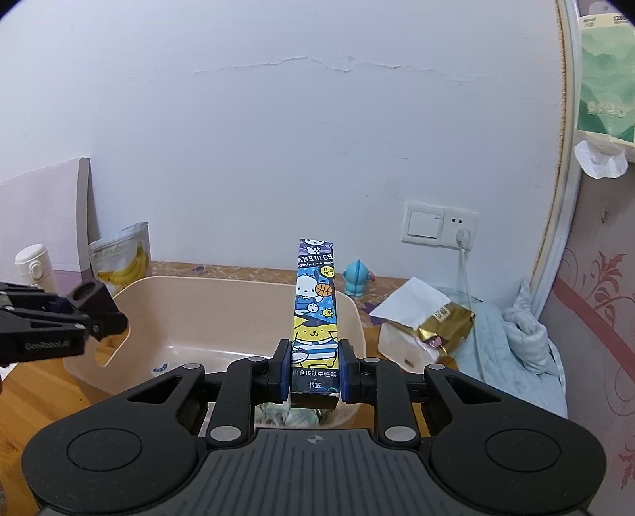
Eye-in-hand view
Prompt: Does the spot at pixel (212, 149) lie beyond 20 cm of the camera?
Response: Yes

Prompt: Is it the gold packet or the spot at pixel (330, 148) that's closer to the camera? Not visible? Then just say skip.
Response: I'd say the gold packet.

